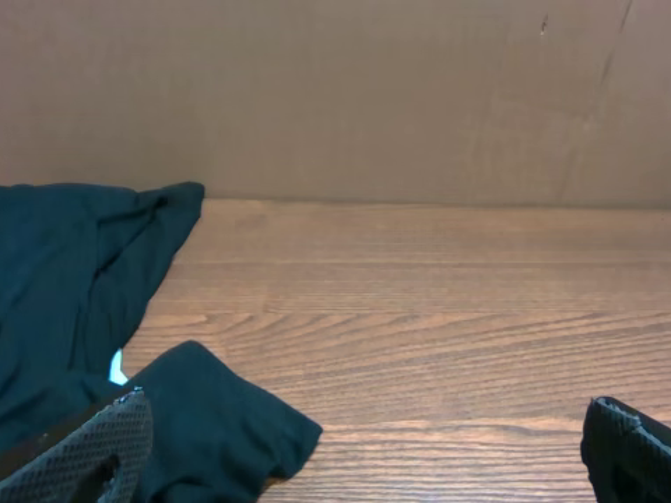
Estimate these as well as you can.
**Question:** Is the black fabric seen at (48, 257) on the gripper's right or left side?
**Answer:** left

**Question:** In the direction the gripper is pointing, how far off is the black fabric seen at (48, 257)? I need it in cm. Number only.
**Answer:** 27.8

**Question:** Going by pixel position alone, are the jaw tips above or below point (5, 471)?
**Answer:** above

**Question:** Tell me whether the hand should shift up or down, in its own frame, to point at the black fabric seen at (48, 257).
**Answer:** down

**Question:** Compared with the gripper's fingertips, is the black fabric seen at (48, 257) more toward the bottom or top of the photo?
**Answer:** top

